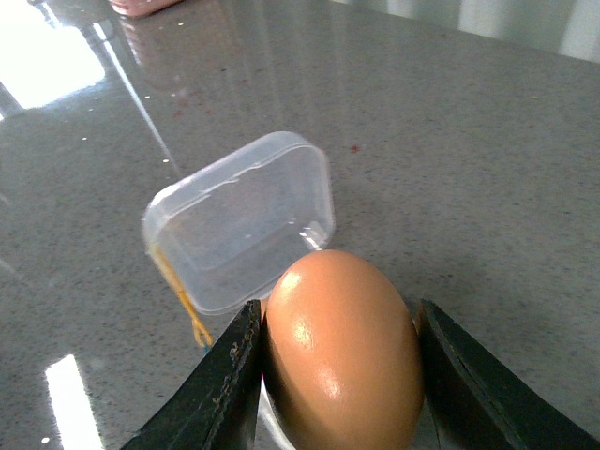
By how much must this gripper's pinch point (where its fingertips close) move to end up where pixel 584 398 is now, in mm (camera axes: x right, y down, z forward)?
(150, 72, 106)

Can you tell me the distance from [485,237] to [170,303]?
260 millimetres

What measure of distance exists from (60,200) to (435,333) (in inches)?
18.78

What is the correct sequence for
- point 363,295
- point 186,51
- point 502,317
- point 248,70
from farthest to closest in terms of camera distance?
point 186,51 > point 248,70 > point 502,317 > point 363,295

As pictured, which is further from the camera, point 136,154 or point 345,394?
point 136,154

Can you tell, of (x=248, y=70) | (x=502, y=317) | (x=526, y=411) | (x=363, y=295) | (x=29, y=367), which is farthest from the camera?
(x=248, y=70)

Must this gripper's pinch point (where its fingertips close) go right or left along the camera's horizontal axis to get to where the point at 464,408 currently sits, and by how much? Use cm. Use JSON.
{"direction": "right", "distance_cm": 2.3}

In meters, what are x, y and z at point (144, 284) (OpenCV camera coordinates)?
(-0.137, 0.048, 0.327)

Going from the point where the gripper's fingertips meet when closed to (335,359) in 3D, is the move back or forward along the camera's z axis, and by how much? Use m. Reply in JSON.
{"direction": "back", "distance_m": 0.022}

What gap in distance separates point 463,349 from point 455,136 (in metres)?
0.359

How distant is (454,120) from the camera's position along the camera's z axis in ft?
1.342

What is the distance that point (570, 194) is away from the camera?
1.008ft

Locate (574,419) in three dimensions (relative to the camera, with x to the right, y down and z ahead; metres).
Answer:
(0.148, 0.103, 0.201)

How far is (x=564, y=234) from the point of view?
28.2cm

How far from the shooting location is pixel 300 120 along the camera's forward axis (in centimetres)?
46.8

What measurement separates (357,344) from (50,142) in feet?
2.031

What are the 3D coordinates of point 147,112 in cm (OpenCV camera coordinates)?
(-22.7, -17.4, 54.8)

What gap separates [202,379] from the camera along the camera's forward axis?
0.070 metres

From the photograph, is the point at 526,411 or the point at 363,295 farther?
the point at 363,295

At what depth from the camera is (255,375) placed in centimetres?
8.9

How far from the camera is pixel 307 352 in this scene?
8.1cm

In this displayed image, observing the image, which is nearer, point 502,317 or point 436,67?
point 502,317

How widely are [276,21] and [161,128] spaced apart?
1.227 feet

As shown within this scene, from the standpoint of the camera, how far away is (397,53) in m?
0.542

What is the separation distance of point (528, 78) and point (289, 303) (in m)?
0.486

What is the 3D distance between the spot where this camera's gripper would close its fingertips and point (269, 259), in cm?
18.6

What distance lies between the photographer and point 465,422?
2.74 inches
